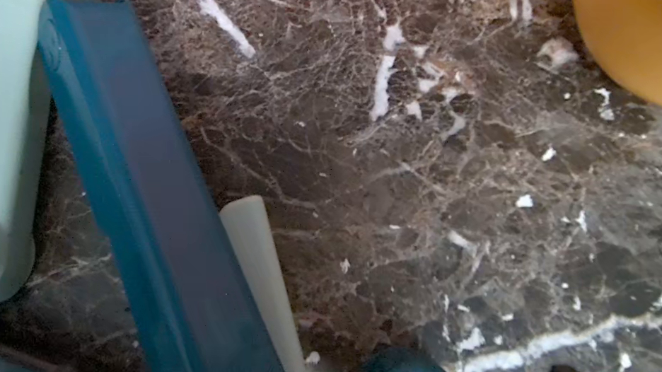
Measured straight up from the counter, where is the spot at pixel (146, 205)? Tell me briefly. It's 4.3 cm up.
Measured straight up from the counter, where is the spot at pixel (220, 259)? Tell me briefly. Its height is 3.5 cm.
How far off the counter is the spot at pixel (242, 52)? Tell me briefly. Its height is 0.0 cm.
